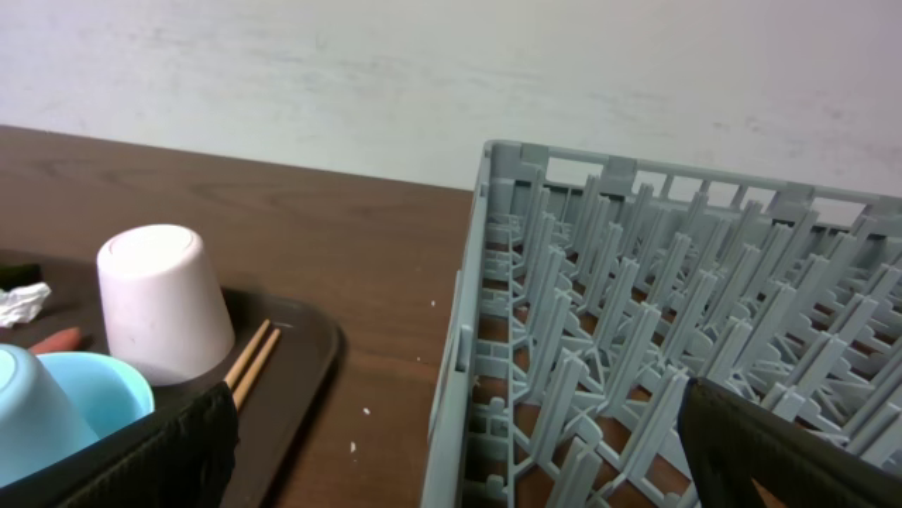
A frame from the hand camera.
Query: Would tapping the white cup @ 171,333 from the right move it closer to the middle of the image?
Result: No.
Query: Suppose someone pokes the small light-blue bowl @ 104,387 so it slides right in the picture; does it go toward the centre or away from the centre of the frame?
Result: Toward the centre.
